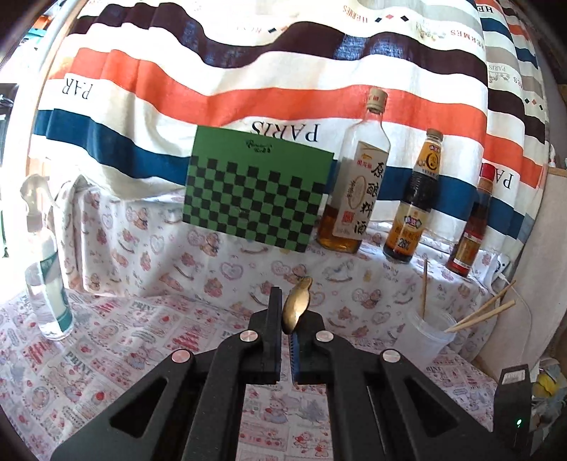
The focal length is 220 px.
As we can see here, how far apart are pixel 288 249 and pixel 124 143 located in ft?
1.082

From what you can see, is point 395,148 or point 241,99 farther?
point 395,148

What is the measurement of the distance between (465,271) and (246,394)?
47.0cm

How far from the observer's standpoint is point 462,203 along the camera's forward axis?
270 millimetres

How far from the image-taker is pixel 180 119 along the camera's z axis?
0.969 ft

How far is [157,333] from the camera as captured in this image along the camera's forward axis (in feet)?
0.806

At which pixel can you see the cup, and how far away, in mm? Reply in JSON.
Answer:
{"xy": [421, 340], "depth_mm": 249}

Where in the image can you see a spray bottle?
[46,277]

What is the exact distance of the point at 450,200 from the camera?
0.281 meters

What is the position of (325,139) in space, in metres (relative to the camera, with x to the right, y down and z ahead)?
(0.071, -0.162, 0.332)

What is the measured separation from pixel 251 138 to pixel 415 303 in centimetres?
37.3

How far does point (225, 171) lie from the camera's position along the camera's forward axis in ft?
0.824

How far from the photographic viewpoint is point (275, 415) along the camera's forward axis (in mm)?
183

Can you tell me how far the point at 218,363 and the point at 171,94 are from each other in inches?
15.26

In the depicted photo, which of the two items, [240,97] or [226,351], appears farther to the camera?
[240,97]

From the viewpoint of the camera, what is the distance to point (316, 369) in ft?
0.215

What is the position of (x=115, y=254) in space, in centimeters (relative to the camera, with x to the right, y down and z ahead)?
(-31.9, 3.4, 32.7)

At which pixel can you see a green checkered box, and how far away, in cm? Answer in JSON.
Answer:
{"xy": [255, 195], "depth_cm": 26.0}

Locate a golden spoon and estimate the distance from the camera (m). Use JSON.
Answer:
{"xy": [297, 304], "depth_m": 0.094}

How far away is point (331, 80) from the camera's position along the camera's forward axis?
0.302 m

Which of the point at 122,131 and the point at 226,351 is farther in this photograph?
the point at 122,131
